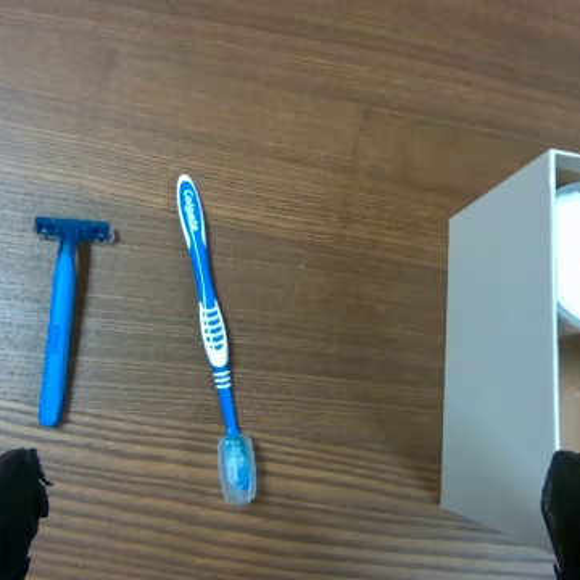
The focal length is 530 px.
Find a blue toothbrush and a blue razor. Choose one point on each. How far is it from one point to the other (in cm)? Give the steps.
Blue toothbrush: at (236, 451), depth ≈ 27.6 cm
Blue razor: at (74, 232), depth ≈ 28.7 cm
Offset in the image plane ≈ 14.8 cm
Depth offset = 28.7 - 27.6 = 1.1 cm
Total distance = √(offset in the image plane² + depth offset²) = √(14.8² + 1.1²) = 14.8 cm
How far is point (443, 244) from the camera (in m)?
0.345
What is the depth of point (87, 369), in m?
0.286
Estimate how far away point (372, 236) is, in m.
0.337
